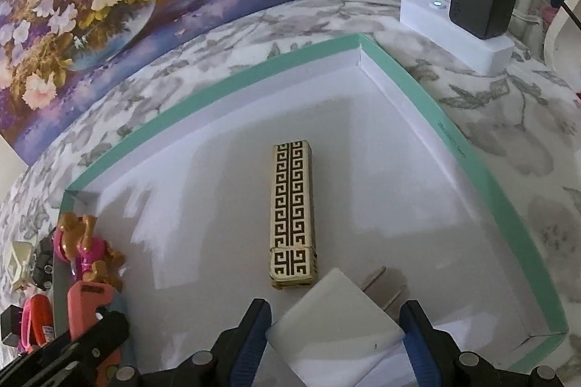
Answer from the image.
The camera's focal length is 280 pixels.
Operator: Grasp planning: width of the gold patterned box near (293, 258) (cm)?
Robot: 2.1
Operator: Between the gold patterned box near (293, 258) and the white charger near (336, 334), how far is it (cm)?
Robot: 4.2
Operator: Check which of the white charger near (336, 334) and the gold patterned box near (293, 258) is farther from the camera.
Robot: gold patterned box
